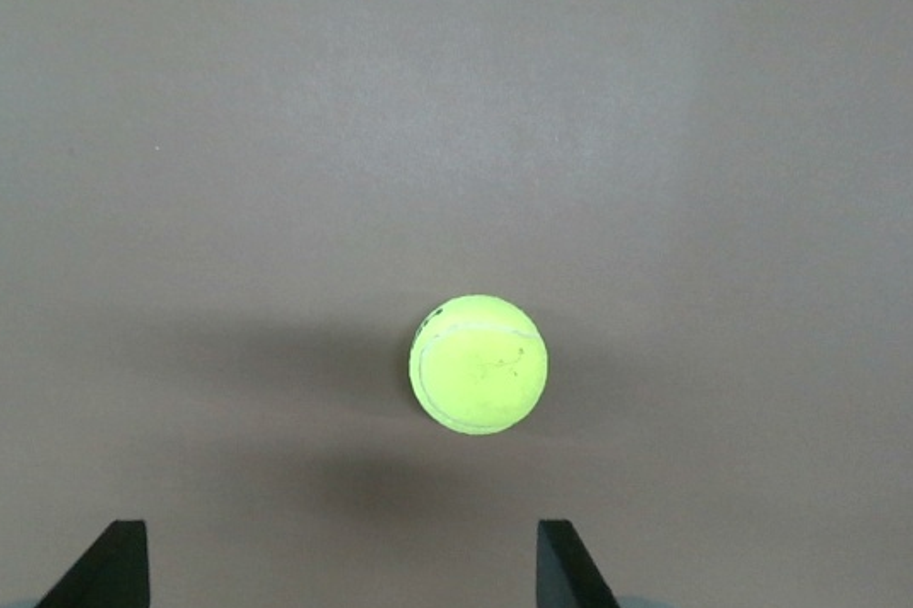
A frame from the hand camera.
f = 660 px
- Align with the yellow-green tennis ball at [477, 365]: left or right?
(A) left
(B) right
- B
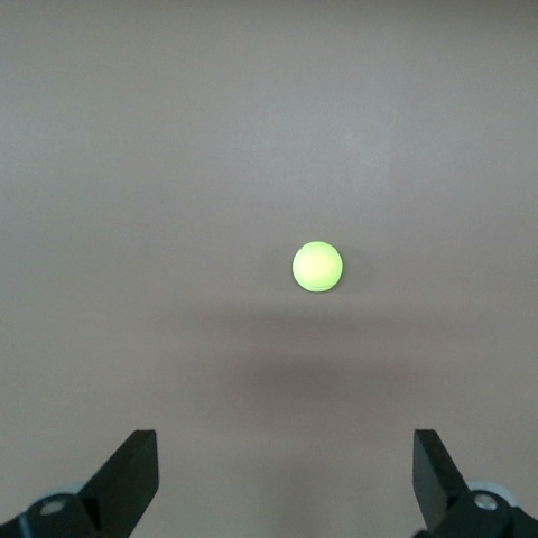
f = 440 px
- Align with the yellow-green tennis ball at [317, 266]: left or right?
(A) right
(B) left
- A
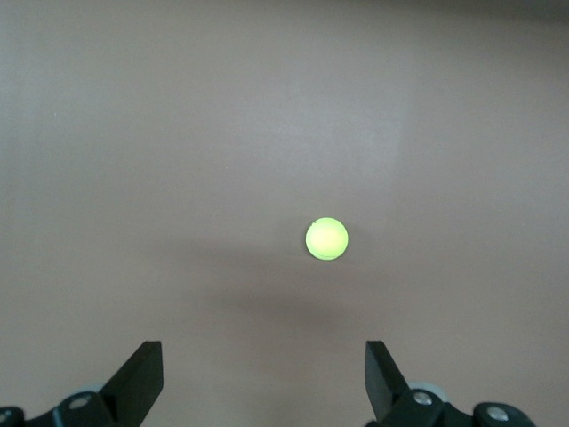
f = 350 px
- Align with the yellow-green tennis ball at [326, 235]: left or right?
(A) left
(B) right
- B
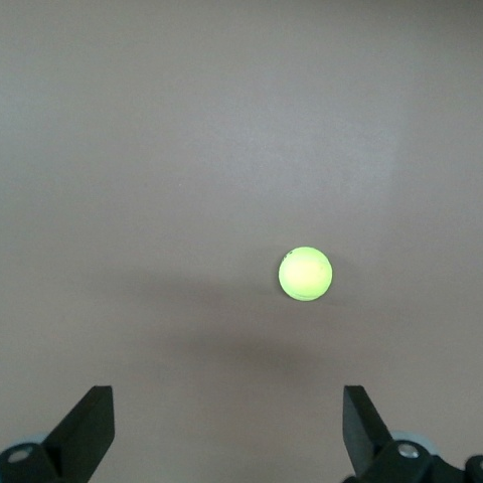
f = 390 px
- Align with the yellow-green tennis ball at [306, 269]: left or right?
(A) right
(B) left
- A
